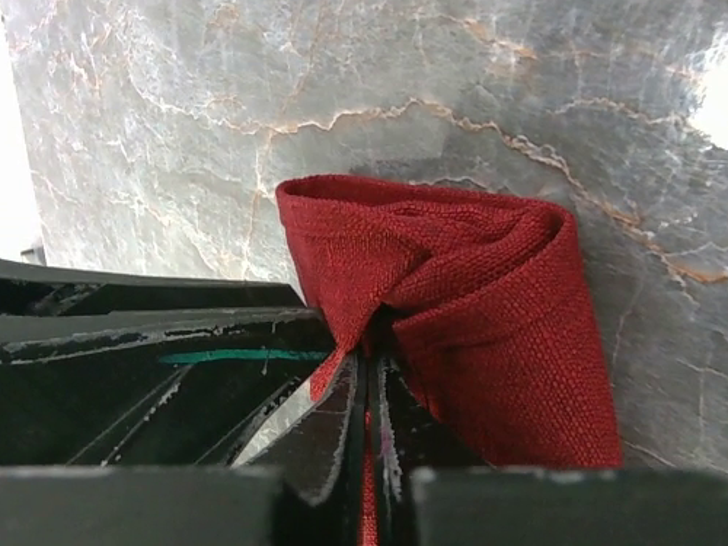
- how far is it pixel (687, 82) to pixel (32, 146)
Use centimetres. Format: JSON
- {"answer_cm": 43.2}
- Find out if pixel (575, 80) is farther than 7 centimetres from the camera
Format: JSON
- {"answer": true}
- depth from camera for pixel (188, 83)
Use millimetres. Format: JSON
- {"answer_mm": 215}
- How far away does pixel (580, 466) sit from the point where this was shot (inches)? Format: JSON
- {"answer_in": 4.3}
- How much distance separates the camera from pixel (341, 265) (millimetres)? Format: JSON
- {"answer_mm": 127}
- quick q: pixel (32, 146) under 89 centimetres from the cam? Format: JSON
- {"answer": true}
